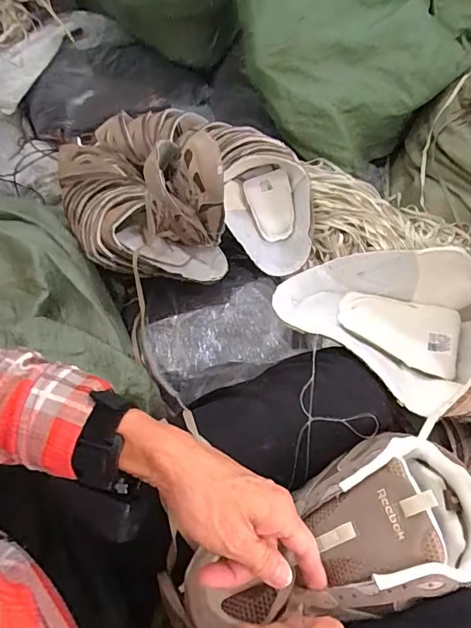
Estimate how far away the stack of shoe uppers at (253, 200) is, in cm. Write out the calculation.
Opposite edges: (254, 128), (280, 277)
True span ~ 29.1 cm
Span in pixels = sqrt((280 - 254)**2 + (277 - 128)**2) = 151 px
Focal length ~ 430 px
Distance from the camera = focal length * true span / span in pixels = 430 * 29.1 / 151 = 82.9 cm
